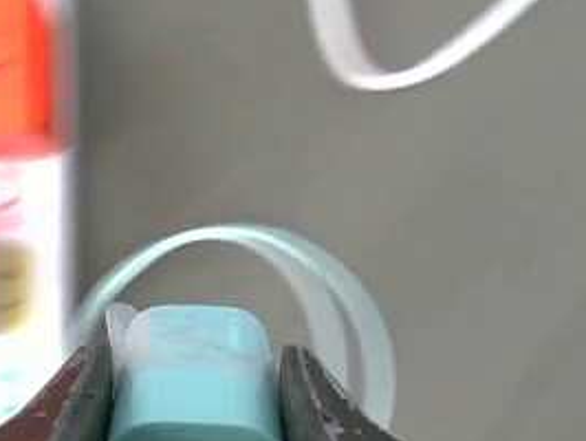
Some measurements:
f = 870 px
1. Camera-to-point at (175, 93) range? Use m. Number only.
0.390
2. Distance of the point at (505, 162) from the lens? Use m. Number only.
0.407
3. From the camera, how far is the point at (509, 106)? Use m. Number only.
0.409
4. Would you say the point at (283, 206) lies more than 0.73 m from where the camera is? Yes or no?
no
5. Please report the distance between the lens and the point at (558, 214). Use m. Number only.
0.408
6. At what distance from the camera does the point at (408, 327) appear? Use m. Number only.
0.395
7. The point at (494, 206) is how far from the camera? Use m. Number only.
0.404
